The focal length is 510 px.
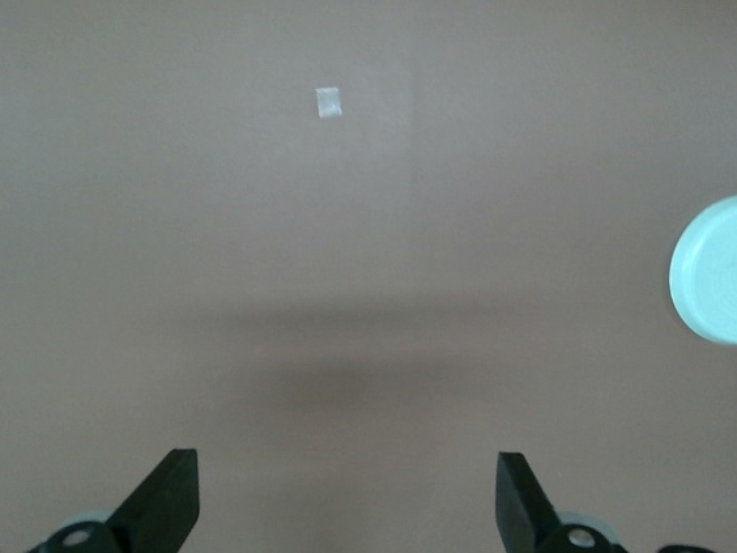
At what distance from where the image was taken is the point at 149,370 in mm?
604

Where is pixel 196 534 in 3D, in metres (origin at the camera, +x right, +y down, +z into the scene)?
(-0.215, 0.323, 0.640)

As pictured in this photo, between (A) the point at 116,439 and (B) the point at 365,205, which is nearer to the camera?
(B) the point at 365,205

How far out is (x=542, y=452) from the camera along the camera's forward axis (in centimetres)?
62.5

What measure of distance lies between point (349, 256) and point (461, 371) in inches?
7.60

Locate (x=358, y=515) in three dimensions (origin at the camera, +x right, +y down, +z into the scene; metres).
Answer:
(-0.012, 0.301, 0.639)

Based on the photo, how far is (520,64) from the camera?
54.6 centimetres

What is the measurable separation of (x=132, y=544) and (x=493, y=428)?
0.56m

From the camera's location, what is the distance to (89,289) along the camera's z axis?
0.59m

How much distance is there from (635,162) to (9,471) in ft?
2.72

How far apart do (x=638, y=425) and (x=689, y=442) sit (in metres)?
0.07

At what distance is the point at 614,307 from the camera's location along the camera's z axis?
595 millimetres

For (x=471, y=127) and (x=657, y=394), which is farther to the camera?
(x=657, y=394)

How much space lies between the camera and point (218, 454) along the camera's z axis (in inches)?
24.55

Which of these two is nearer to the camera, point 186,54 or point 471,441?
point 186,54

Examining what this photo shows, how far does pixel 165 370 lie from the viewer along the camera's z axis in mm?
604

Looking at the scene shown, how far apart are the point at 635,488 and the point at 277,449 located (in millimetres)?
455

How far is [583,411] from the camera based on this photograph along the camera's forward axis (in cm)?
61.6

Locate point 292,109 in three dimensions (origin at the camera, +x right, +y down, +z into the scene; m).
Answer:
(-0.083, -0.183, 0.553)

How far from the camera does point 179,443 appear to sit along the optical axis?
619 millimetres

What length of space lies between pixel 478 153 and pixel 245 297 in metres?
0.31
